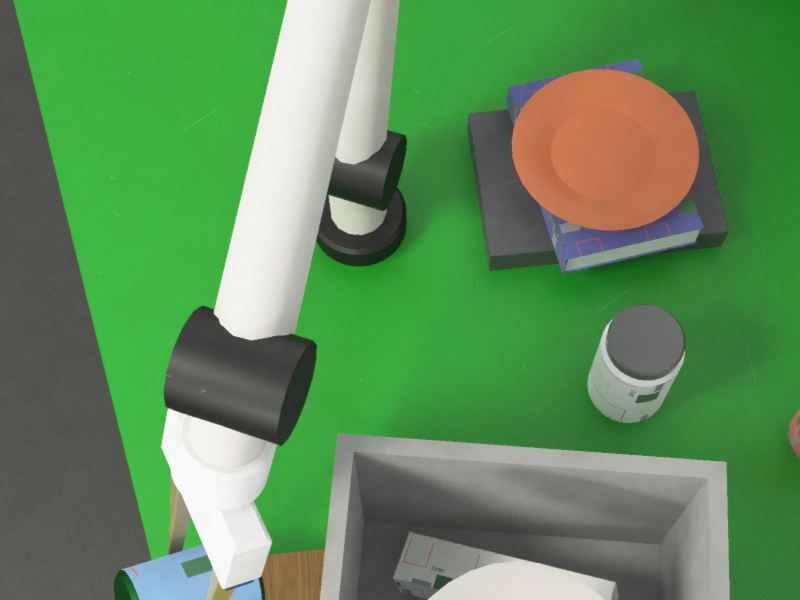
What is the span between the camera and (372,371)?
1.248 metres

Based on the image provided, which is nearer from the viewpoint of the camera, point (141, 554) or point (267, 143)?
point (267, 143)

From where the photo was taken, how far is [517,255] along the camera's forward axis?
4.146 feet

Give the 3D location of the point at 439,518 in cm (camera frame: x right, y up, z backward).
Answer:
(3.6, -19.7, -114.9)

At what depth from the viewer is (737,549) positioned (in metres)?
1.172

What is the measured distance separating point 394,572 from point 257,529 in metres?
0.279

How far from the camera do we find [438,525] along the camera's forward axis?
1173 mm

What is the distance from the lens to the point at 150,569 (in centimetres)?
105.2

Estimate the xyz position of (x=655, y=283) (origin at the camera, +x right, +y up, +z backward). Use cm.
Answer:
(25.7, 1.7, -128.3)

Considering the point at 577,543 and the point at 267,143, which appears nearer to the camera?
the point at 267,143

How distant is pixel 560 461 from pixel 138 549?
1.317 meters

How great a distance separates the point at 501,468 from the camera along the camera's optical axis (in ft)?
3.260

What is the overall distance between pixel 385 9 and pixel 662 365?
0.387 m

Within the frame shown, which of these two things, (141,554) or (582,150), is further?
(141,554)

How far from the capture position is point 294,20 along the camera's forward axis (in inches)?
33.81

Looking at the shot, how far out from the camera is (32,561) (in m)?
2.128

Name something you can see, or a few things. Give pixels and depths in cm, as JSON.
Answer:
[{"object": "jar", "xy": [636, 363], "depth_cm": 111.3}]

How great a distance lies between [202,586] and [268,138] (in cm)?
40.5
